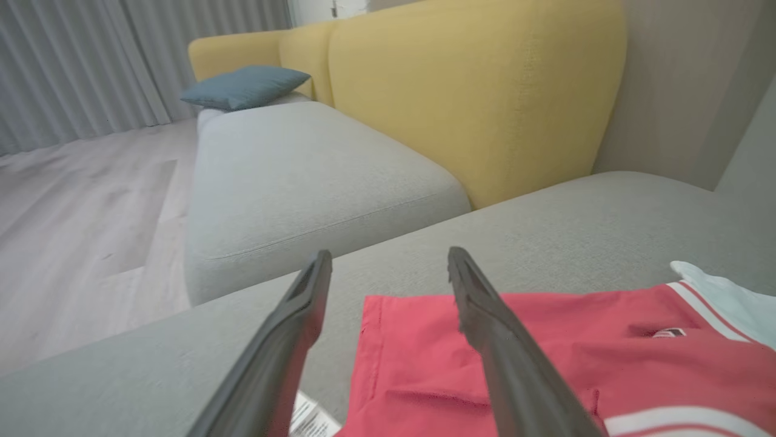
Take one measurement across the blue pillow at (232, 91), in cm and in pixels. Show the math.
Physical size: about 59.4 cm
Edge pixels: (189, 102), (305, 73)
Apparent size = sqrt((305 - 189)^2 + (102 - 73)^2) = 120 px
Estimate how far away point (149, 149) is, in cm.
218.9
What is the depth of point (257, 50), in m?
2.252
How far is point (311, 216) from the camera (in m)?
0.522
